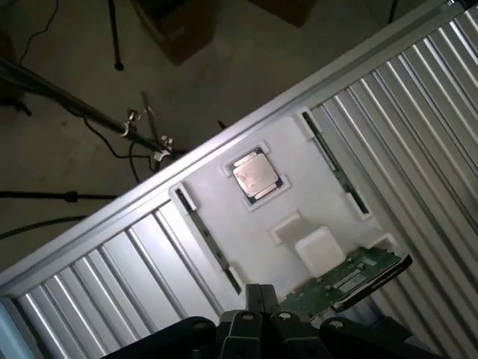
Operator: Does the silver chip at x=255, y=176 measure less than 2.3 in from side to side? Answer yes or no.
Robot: Yes.
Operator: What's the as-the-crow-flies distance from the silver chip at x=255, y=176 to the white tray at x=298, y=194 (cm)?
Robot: 5.7 cm.
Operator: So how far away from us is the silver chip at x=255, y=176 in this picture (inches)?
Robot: 13.3 in.
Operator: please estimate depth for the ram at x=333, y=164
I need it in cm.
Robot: 33.6 cm.
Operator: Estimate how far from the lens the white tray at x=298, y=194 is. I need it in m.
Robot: 0.350 m.
